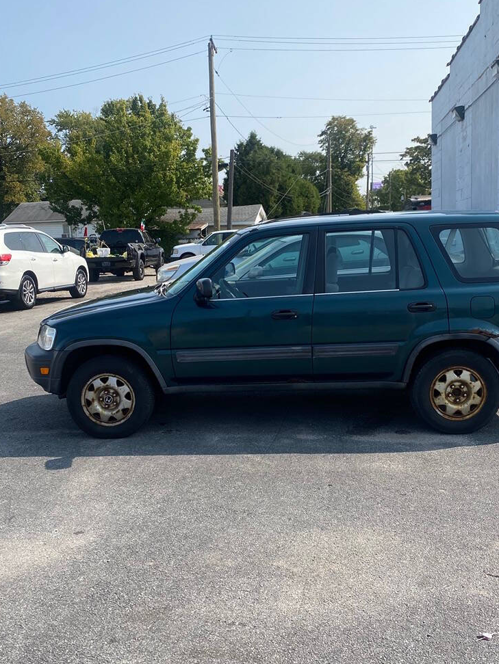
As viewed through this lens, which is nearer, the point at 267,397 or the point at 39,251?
the point at 267,397

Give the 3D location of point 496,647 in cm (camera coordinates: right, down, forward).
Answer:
(105, 134, 311)

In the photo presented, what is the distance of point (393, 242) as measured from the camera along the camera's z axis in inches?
240

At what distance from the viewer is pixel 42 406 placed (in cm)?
754

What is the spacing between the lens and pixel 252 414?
6883 millimetres

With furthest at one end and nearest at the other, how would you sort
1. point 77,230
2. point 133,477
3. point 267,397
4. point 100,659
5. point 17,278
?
point 77,230
point 17,278
point 267,397
point 133,477
point 100,659

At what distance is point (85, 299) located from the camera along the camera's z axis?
19.7 metres

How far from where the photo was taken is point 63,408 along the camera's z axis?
7.41 meters

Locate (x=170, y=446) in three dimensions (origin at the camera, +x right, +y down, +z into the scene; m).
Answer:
(-0.65, 0.94, 6.00)

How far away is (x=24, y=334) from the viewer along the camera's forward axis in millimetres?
12850

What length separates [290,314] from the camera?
19.8ft

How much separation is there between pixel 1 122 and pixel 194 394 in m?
72.1

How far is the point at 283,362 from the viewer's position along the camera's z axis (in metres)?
6.08

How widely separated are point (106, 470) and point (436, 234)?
10.7 ft

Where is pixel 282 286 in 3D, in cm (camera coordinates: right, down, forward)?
(28, -38, 616)

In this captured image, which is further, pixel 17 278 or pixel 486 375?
pixel 17 278

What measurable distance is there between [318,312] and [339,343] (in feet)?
1.00

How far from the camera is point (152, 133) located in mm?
41765

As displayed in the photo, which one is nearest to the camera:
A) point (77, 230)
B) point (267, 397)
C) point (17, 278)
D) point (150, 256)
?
point (267, 397)

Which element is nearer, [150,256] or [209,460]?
[209,460]

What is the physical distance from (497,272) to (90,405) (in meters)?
3.56

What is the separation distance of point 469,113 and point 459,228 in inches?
416

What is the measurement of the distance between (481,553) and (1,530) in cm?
281
